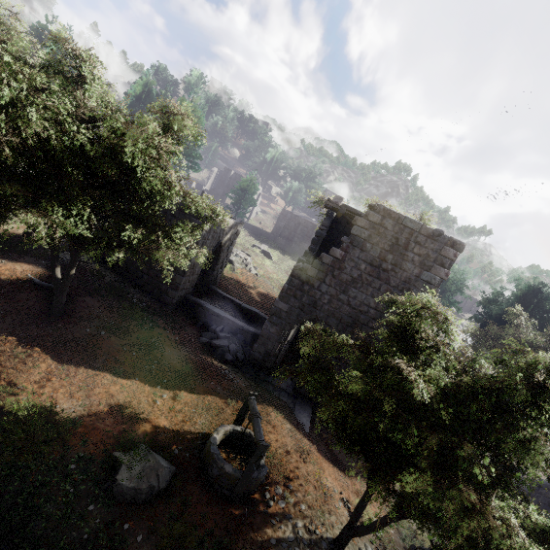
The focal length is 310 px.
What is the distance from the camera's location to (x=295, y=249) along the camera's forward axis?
162 feet

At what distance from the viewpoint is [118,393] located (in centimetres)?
943

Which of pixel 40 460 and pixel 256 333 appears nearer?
pixel 40 460

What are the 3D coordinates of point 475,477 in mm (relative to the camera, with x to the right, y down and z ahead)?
(3649, 3700, 5551)

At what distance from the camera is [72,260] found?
34.5 ft

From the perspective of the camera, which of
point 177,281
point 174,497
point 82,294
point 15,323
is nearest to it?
point 174,497

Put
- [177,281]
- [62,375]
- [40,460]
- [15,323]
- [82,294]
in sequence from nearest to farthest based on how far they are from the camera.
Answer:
[40,460] < [62,375] < [15,323] < [82,294] < [177,281]

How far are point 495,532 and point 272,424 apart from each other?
7.95m

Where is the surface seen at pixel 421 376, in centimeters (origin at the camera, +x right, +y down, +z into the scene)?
(286, 200, 604)

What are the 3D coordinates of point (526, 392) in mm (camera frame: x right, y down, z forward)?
(4739, 2224, 5844)

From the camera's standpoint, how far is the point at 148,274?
628 inches

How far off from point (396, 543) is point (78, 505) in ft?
34.4

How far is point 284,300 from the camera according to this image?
14.7 meters

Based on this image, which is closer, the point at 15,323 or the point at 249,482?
the point at 249,482

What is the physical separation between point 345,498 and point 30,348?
1162 centimetres

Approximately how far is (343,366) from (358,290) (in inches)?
146

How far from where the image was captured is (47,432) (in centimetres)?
750

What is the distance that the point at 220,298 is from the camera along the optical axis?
65.2 ft

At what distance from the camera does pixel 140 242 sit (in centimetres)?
996

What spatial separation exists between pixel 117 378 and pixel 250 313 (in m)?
10.4

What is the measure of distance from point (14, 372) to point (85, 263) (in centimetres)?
789

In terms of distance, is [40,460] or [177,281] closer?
[40,460]

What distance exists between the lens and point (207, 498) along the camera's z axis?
8.15m
